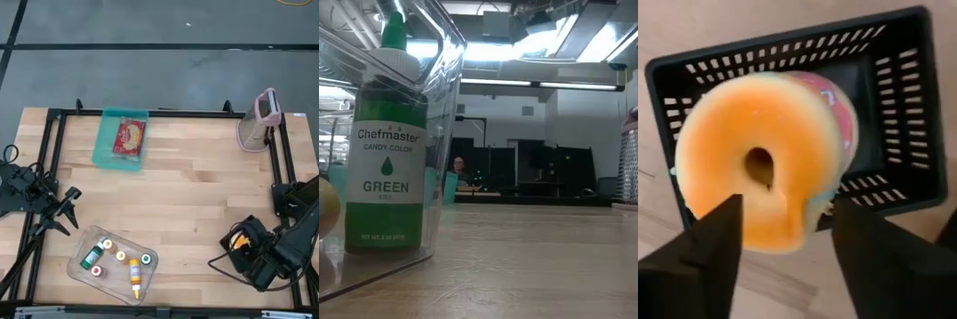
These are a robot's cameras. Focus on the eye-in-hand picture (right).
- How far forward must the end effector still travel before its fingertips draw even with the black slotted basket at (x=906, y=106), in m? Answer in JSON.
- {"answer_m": 0.083}
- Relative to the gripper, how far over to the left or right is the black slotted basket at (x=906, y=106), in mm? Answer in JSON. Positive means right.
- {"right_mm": 79}
